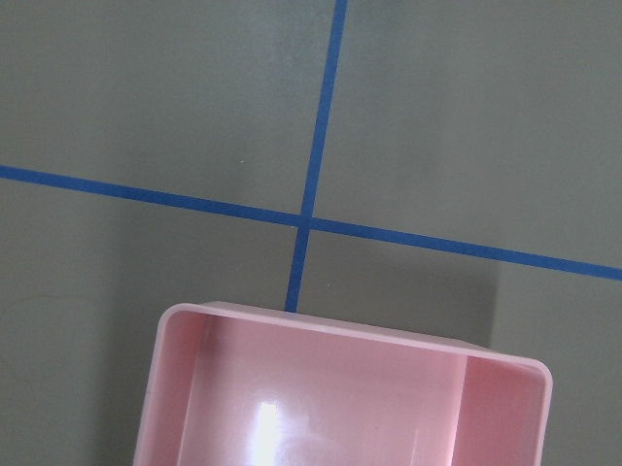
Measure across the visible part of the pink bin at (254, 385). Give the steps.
Real size ≈ 24.5 cm
Opposite edges: (148, 384), (551, 384)
Size in the image = 551 − 148 = 403 px
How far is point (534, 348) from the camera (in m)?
0.38
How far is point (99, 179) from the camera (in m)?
0.37
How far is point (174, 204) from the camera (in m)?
0.37
